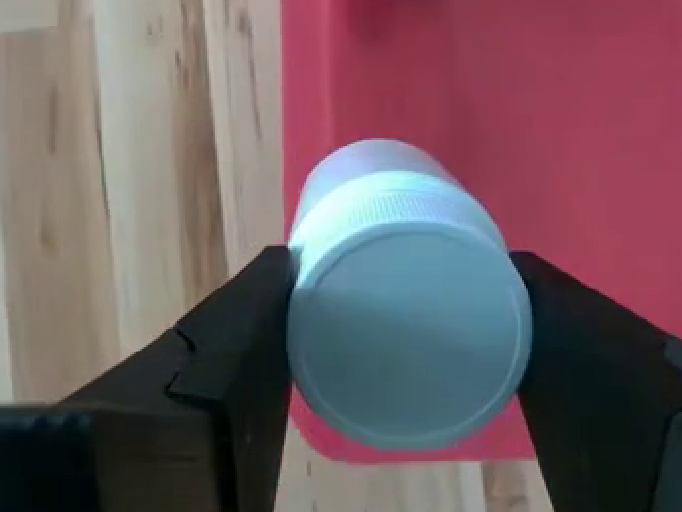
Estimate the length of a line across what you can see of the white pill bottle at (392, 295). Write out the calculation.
Actual size ≈ 3.2 cm
Endpoints: (290, 295), (527, 295)
Size in pixels = 527 - 290 = 237 px
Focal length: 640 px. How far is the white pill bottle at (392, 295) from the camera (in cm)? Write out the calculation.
Depth = focal length · actual size / size in pixels = 640 · 3.2 / 237 = 8.6 cm
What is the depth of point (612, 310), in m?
0.083
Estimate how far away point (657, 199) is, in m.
0.241
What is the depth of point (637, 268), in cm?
23.9
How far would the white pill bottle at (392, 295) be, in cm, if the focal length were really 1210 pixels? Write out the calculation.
Depth = focal length · actual size / size in pixels = 1210 · 3.2 / 237 = 16.3 cm
